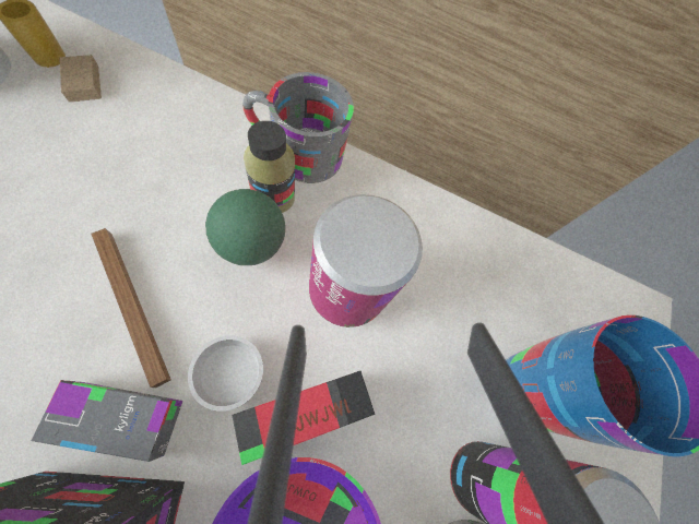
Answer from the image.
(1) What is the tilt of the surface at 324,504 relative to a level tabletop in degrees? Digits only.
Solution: 40
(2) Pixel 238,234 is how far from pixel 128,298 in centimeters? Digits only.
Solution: 11.1
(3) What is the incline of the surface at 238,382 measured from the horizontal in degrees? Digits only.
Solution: 0
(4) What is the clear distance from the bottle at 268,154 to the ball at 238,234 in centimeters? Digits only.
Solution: 0.3
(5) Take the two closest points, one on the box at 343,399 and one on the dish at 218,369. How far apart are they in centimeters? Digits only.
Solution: 0.4
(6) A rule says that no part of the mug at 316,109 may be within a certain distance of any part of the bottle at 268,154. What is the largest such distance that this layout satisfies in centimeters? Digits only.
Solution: 0.5
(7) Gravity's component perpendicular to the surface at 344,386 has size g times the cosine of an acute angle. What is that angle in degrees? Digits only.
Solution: 0
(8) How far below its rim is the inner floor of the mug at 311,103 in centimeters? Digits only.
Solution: 6.6
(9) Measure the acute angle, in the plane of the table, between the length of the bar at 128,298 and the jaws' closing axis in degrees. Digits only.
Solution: 60
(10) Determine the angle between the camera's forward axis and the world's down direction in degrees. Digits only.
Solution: 24
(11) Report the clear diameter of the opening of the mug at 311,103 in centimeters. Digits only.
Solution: 6.9
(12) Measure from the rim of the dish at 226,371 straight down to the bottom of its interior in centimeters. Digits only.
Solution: 1.5
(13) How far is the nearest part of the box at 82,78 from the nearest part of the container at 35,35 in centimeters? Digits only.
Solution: 1.0
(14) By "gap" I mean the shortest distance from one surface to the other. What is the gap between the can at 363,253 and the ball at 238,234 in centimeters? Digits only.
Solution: 3.2
